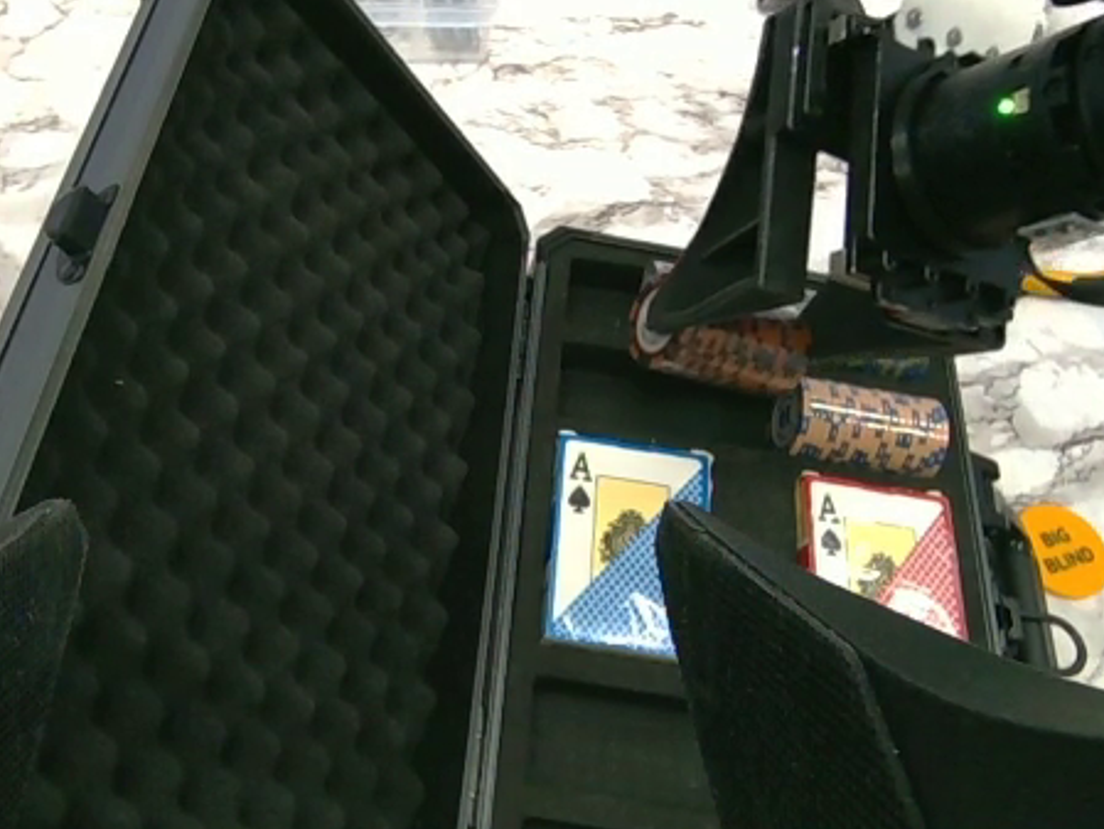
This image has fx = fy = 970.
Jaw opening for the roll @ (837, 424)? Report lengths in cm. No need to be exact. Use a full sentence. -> The roll @ (837, 424) has a width of 4 cm.
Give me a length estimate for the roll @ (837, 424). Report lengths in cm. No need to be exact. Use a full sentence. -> Judging from the image, the roll @ (837, 424) is about 8 cm long.
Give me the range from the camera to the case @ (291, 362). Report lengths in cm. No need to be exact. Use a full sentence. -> Looking through the camera, the case @ (291, 362) is about 35 cm away.
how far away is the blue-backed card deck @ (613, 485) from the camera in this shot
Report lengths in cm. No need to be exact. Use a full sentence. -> The blue-backed card deck @ (613, 485) appears at a camera distance of 40 cm.
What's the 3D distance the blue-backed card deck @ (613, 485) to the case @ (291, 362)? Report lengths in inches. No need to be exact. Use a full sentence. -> distance from the blue-backed card deck @ (613, 485) to the case @ (291, 362) is roughly 6 in
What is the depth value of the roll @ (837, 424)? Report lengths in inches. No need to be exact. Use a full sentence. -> The roll @ (837, 424) lies at roughly 17 in from the camera.
